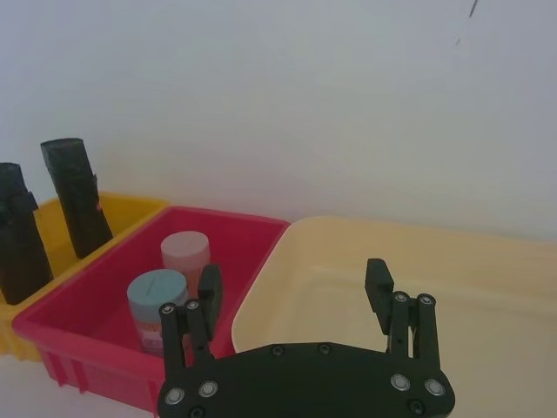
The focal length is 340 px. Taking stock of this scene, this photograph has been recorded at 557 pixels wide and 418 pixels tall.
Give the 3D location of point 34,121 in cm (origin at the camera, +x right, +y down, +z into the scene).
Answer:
(-39.8, -14.2, 54.8)

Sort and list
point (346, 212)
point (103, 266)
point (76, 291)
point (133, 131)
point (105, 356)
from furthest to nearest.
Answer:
point (133, 131) → point (346, 212) → point (103, 266) → point (76, 291) → point (105, 356)

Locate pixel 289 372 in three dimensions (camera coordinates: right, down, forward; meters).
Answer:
(0.003, 0.051, 0.107)

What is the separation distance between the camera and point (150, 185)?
1.780 ft

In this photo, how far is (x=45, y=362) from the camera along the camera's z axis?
0.960 ft

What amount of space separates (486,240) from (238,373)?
0.372 meters

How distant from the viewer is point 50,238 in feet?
1.600

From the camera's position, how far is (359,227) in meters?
0.434

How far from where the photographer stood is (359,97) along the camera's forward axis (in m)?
0.393

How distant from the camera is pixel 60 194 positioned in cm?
43.0

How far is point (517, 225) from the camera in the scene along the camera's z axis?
0.406 m

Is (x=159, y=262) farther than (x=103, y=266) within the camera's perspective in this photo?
Yes

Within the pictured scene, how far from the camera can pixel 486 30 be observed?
1.070ft

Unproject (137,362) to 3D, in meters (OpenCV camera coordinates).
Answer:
(-0.103, 0.110, 0.244)

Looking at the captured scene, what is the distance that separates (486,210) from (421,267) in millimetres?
102

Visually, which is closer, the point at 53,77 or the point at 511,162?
the point at 511,162

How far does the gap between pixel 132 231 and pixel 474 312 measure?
1.341 ft

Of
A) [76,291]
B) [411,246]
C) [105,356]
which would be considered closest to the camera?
[105,356]

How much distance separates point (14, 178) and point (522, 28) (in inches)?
19.37

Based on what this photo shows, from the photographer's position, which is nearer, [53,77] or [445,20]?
[445,20]

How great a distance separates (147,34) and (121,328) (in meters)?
0.361

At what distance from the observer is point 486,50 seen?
33.3 cm

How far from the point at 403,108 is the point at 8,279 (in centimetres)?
44.6
